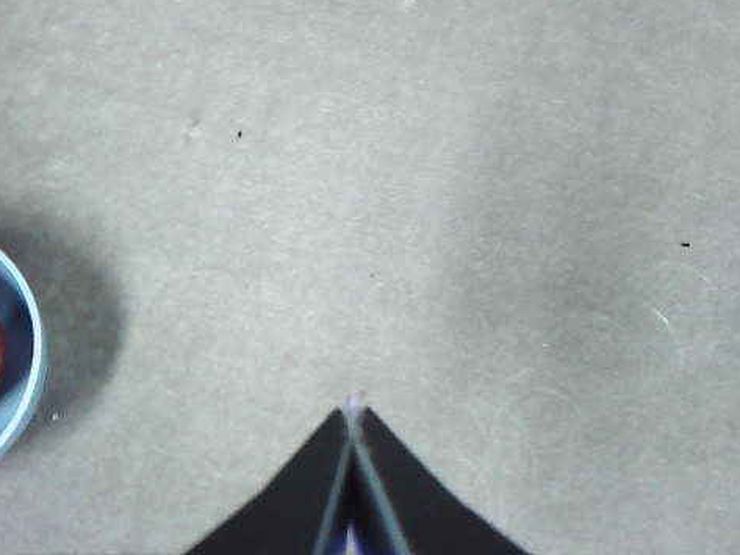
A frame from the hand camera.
Tell me how far into the scene the spot at pixel <374, 127> sits, measured from the camera. No need to be exact. -> 39cm
Calculate the distance from the spot at pixel <374, 127> to the spot at pixel <382, 485>. No need to be exact. -> 31cm
Please tell me the depth of the spot at pixel <443, 447> as seen from the camera. No need to be exact. -> 34cm
What's the front-to-back distance from the spot at pixel <83, 410> to the spot at pixel <443, 89>, relative to the camera? No need to be exact. -> 7cm
does the camera sit more than 20cm from the spot at pixel <288, 97>
(Y/N) -> Y
What's farther from the viewpoint: the spot at pixel <382, 485> or the spot at pixel <739, 452>? -> the spot at pixel <739, 452>
